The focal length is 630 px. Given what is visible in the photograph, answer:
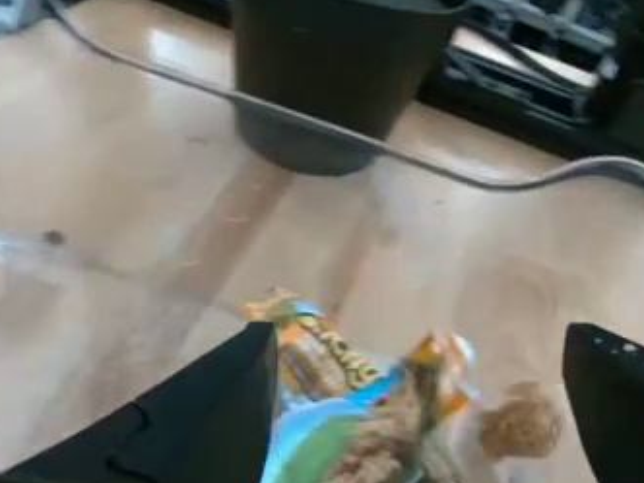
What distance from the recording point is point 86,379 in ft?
0.642

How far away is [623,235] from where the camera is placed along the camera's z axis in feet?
1.095

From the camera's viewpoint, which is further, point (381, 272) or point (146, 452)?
point (381, 272)

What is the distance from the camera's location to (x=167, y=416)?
71 mm

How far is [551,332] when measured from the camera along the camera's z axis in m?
0.262

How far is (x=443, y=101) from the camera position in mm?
392

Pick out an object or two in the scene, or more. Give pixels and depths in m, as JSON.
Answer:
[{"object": "tan-gold bar", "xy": [348, 412], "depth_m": 0.161}]

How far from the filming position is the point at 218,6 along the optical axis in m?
0.405

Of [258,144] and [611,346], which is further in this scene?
[258,144]

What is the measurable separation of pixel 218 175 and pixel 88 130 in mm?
61

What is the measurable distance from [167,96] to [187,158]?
54 millimetres

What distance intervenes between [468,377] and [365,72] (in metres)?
0.137

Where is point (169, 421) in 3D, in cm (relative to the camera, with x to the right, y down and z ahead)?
(-1.6, 2.0, 7.0)

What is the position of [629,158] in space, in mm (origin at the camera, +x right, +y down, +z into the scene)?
(195, -53, 386)

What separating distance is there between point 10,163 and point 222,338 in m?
0.119

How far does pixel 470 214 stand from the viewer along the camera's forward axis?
312 millimetres

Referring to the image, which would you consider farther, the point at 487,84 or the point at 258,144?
the point at 487,84

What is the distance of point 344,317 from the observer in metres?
0.239
